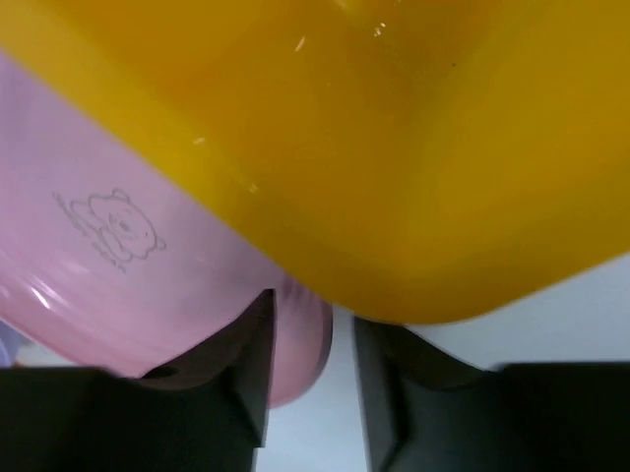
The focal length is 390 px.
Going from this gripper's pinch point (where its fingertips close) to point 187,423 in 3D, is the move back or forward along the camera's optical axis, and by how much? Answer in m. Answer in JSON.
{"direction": "back", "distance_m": 0.098}

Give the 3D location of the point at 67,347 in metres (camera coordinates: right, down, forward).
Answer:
(-0.136, 0.057, 0.204)

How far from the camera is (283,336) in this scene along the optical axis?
0.554ft

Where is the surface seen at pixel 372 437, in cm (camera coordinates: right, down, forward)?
(1.4, 5.4, 10.5)

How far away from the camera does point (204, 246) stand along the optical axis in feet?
0.51

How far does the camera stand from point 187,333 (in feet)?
0.64

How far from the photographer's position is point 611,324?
119mm

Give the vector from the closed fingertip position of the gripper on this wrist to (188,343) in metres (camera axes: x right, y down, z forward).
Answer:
(-0.066, 0.032, 0.051)

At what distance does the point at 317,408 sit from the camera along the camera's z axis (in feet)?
0.69

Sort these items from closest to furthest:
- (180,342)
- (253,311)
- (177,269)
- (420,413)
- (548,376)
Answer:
(548,376)
(420,413)
(253,311)
(177,269)
(180,342)

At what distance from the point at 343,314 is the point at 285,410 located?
102 mm

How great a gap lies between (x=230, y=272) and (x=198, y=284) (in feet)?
0.07

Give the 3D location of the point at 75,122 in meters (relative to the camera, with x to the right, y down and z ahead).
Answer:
(-0.086, -0.041, 0.134)

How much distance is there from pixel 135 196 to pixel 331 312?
0.09m

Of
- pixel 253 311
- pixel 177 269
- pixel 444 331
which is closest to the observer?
pixel 253 311

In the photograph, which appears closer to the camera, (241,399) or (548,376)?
(548,376)

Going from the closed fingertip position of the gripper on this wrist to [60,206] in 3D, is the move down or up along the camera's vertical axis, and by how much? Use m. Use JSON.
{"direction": "up", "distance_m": 0.037}

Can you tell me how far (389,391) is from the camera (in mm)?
79

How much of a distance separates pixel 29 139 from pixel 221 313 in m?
0.10

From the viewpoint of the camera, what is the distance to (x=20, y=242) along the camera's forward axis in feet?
0.61

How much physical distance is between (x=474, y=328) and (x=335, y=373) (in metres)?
0.07

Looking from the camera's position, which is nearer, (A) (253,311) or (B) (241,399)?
(B) (241,399)

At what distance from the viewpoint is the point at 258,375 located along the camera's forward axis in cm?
10.2

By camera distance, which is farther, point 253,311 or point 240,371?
point 253,311

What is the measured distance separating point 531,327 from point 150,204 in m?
0.14

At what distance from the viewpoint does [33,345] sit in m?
0.28

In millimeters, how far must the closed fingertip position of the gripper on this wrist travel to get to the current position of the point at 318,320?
13
